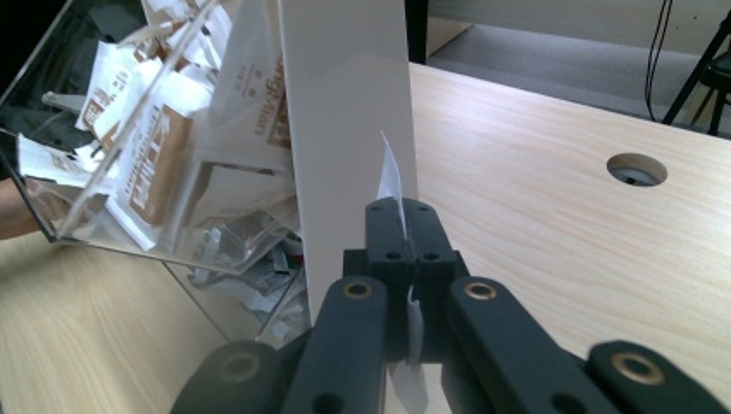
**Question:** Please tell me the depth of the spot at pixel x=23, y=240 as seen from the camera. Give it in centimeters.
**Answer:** 43.8 centimeters from the camera.

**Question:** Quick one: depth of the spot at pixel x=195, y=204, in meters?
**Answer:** Somewhere near 0.148 meters.

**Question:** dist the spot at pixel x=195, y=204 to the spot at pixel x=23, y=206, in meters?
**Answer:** Best guess: 0.310 meters.

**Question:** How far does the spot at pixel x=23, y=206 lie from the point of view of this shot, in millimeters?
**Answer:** About 338 millimeters from the camera.

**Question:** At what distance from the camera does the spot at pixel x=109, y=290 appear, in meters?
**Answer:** Somewhere near 0.363 meters.

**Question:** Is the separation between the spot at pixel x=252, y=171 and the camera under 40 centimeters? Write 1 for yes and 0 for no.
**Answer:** 1

